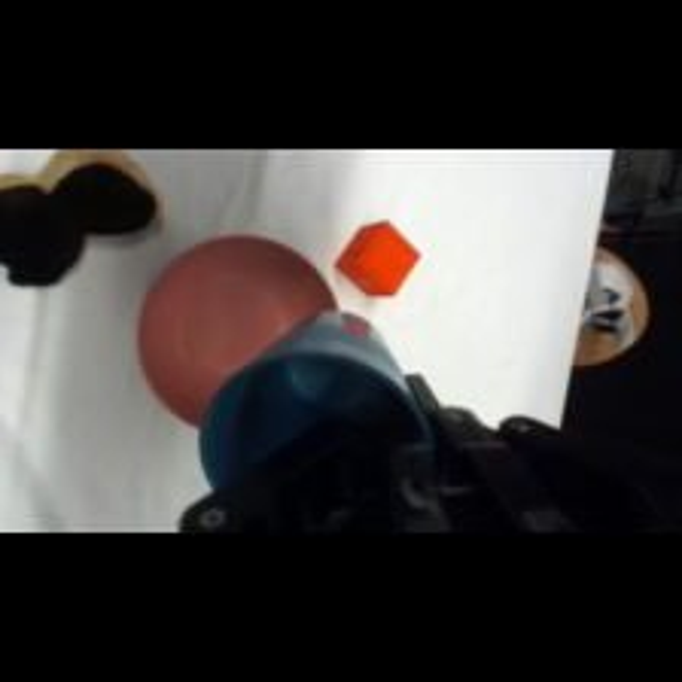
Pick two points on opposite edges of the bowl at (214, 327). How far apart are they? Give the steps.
Actual span ≈ 16.2 cm
Opposite edges: (147, 374), (293, 250)
Span in the image = √((293 − 147)² + (374 − 250)²) = 192 px
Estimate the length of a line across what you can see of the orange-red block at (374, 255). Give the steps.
Actual span ≈ 6.7 cm
Opposite edges: (355, 239), (403, 281)
Span in the image = √((403 − 355)² + (281 − 239)²) = 64 px
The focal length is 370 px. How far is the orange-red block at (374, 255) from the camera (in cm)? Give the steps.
Depth = focal length × actual span ÷ span in the image = 370 × 6.7 ÷ 64 = 38.7 cm
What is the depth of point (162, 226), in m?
0.33
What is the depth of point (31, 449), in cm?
31.2
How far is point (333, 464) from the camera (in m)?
0.10
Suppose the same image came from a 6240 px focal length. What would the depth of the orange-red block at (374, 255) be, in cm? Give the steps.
Depth = focal length × actual span ÷ span in the image = 6240 × 6.7 ÷ 64 = 653.2 cm
